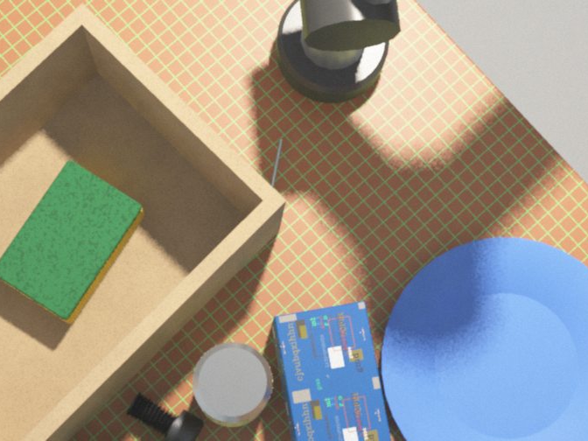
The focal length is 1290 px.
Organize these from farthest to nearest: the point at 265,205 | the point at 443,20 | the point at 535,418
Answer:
the point at 443,20, the point at 535,418, the point at 265,205

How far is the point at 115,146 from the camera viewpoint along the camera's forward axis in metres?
1.004

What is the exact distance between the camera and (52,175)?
997mm

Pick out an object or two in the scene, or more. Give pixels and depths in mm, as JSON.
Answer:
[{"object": "bolt", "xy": [164, 422], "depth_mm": 950}, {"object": "sponge", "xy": [69, 241], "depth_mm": 954}, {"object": "plate", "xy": [508, 348], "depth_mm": 989}]

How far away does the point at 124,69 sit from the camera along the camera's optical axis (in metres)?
0.906

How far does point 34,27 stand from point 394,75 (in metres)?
0.288

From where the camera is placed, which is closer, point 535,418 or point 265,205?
point 265,205

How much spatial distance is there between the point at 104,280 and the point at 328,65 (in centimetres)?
23.7

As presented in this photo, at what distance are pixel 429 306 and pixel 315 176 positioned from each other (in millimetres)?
135

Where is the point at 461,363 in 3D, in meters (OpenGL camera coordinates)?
(0.128, -0.109, -0.986)

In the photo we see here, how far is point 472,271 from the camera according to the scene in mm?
991

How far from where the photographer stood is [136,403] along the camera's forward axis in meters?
0.949

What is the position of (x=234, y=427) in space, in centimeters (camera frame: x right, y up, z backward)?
(-4.5, -15.6, -97.2)

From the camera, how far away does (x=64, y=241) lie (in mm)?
953

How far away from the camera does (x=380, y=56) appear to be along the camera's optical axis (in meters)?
0.994

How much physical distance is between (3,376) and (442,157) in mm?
379

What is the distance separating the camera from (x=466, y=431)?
975 millimetres

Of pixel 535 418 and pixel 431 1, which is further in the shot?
pixel 431 1
